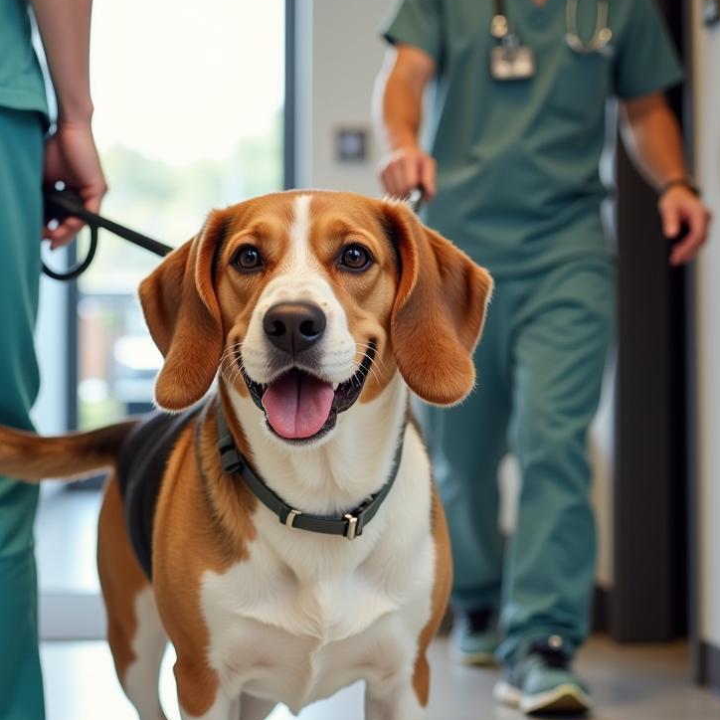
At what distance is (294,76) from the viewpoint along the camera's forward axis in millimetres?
6373

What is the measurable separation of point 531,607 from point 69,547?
2657 mm

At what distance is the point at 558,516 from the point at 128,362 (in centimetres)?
444

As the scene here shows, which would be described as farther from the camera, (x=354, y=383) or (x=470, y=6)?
(x=470, y=6)

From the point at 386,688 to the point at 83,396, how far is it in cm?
546

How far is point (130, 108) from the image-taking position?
6.54 m

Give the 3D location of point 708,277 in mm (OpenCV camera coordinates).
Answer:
(790, -186, 3016)

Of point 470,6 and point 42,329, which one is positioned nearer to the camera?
point 470,6

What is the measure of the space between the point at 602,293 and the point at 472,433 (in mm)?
447

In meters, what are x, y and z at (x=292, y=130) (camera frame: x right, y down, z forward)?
(-0.32, -1.11, 6.37)

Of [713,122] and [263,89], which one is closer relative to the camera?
[713,122]

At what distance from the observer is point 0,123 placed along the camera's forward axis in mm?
1635

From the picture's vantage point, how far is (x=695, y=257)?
3087mm

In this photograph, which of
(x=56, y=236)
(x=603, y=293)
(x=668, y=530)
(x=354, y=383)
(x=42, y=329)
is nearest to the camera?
(x=354, y=383)

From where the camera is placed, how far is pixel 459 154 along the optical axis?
9.63ft

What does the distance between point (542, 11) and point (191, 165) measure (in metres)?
3.88

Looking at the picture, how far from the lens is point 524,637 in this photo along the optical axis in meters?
2.75

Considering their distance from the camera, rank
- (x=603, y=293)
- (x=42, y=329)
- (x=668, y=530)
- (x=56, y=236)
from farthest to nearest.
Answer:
(x=42, y=329), (x=668, y=530), (x=603, y=293), (x=56, y=236)

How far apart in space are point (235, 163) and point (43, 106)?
4.85 metres

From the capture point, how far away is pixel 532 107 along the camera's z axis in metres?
2.87

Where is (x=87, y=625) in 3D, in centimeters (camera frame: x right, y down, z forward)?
(-73, 71, 357)

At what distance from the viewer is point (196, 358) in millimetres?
1563

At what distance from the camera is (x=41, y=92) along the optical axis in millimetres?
1699
